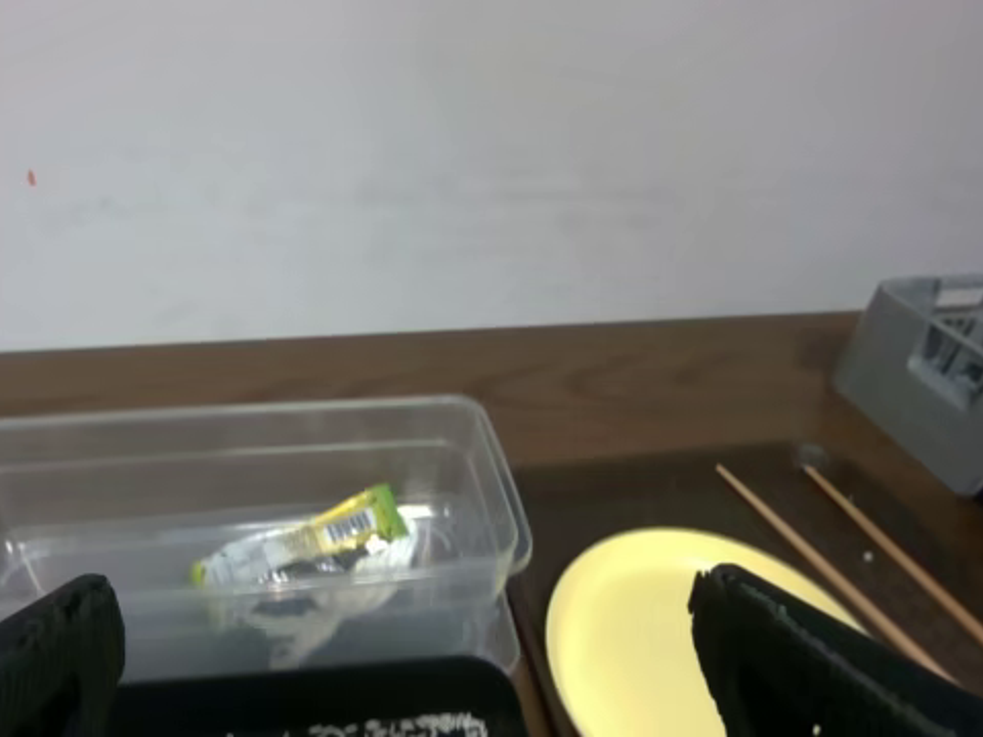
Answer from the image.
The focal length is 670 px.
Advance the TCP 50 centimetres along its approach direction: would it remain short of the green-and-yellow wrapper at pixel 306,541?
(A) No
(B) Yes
A
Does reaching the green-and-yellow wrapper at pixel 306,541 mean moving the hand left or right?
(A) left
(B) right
A
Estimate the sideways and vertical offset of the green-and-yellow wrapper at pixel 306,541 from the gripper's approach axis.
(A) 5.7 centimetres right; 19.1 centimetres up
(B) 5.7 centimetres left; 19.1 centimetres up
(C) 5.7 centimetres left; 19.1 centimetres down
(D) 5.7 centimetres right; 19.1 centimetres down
C
